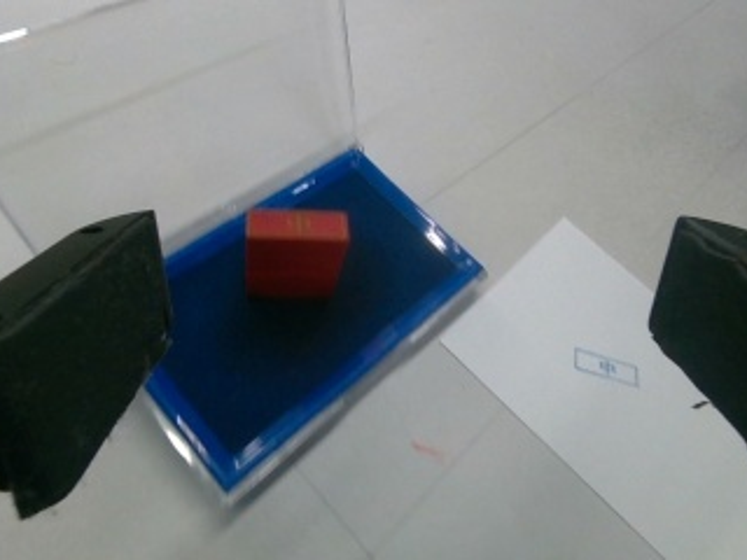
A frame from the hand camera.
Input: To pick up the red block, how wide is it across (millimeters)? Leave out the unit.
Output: 33
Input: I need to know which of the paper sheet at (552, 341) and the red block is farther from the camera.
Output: paper sheet
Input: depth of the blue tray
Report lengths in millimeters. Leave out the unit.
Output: 181
